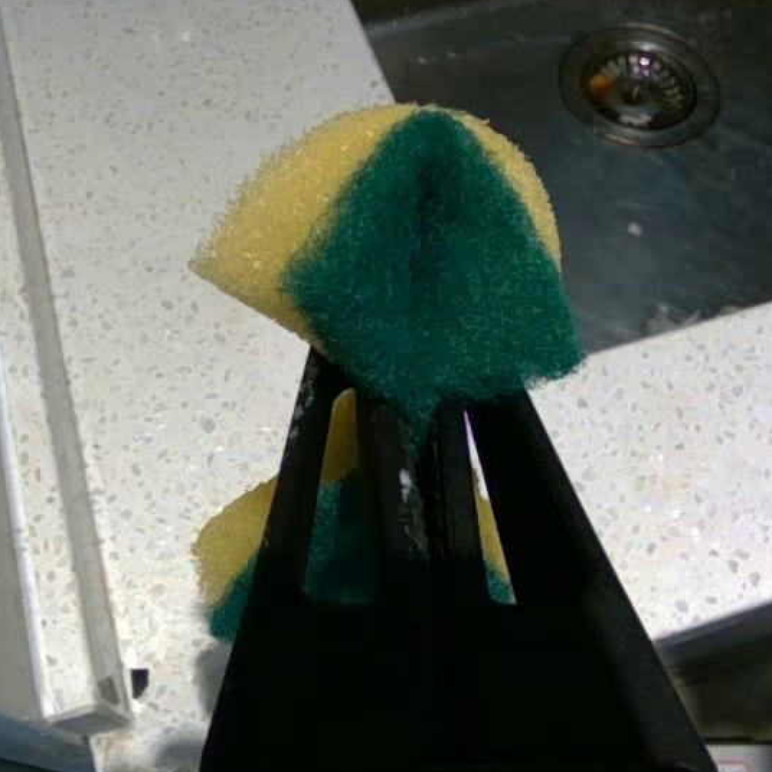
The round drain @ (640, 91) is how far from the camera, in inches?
27.4in
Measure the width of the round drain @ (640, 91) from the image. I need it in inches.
4.6in
